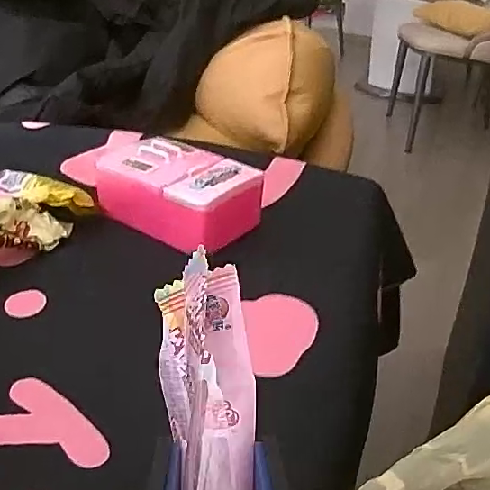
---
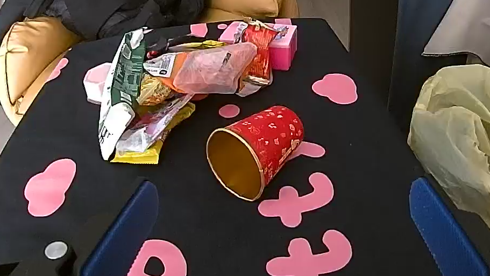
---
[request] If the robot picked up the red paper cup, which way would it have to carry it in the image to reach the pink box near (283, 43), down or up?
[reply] up
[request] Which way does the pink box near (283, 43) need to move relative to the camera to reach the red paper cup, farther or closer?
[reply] closer
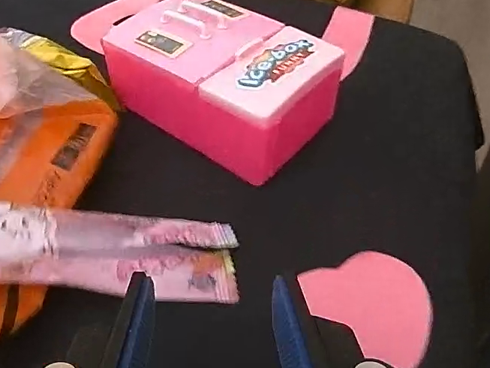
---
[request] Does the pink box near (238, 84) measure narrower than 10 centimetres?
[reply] yes
